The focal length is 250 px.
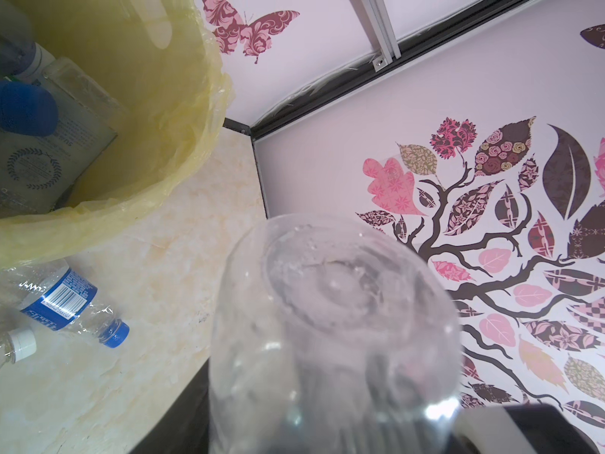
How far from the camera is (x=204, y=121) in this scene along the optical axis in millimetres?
187

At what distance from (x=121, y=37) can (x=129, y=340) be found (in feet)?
1.214

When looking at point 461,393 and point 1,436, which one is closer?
point 1,436

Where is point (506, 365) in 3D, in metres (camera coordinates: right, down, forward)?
(0.419, 0.265, 0.543)

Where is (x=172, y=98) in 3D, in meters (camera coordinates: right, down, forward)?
(-0.111, -0.102, 0.209)

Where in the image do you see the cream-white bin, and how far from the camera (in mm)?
(184, 157), 167 mm

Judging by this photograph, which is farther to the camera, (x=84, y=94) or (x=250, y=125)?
(x=250, y=125)

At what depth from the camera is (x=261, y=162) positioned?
0.802 meters

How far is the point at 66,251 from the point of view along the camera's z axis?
12.5cm

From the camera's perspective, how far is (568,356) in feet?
1.630

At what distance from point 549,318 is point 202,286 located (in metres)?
0.675

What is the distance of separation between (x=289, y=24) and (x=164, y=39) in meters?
0.340

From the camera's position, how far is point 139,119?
8.92 inches

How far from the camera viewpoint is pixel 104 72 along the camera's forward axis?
0.805 ft

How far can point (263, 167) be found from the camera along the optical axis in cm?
80.1

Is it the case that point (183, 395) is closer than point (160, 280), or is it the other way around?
point (183, 395)

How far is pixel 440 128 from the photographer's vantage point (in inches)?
22.40

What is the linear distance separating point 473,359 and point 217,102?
680 mm
